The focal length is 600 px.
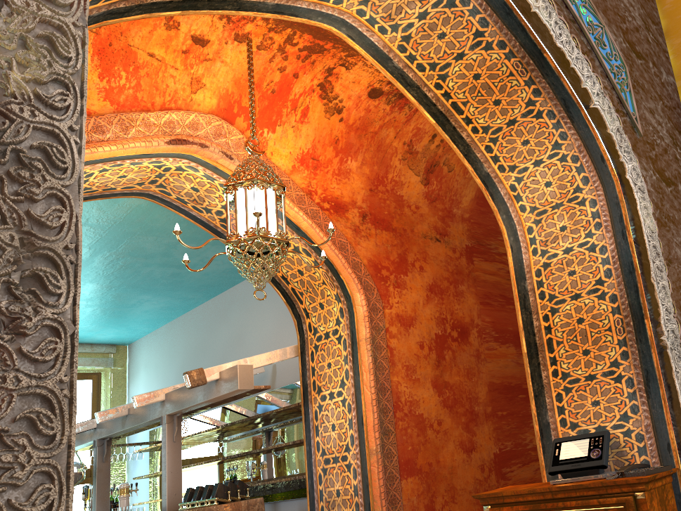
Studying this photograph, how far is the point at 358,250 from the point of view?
686cm

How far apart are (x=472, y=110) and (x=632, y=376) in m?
2.39

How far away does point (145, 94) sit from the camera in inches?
225

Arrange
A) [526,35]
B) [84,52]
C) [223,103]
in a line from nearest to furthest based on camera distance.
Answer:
[84,52] → [526,35] → [223,103]

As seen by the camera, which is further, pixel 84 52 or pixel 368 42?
pixel 368 42

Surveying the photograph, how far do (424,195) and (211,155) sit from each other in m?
2.75

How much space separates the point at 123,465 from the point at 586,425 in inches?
407

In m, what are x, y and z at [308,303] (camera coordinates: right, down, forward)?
(-0.34, 0.56, 7.18)

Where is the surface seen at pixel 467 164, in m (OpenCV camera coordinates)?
(1.04, -0.78, 5.03)

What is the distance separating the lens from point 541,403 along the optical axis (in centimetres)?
452

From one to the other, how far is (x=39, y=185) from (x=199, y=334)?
368 inches

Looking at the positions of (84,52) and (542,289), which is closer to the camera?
(84,52)

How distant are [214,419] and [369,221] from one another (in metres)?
4.56

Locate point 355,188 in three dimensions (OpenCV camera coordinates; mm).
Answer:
(170, -759, 7066)

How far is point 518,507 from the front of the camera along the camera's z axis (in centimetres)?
404

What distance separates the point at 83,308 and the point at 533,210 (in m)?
7.97

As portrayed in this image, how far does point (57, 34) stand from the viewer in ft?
6.04

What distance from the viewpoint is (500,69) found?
14.2 feet

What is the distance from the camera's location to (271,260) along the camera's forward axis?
4814 mm

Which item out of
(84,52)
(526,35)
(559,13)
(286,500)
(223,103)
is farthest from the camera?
(286,500)

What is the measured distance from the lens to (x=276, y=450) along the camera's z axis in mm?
8296

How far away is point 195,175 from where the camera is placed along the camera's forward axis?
6.37 meters

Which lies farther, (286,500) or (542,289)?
(286,500)
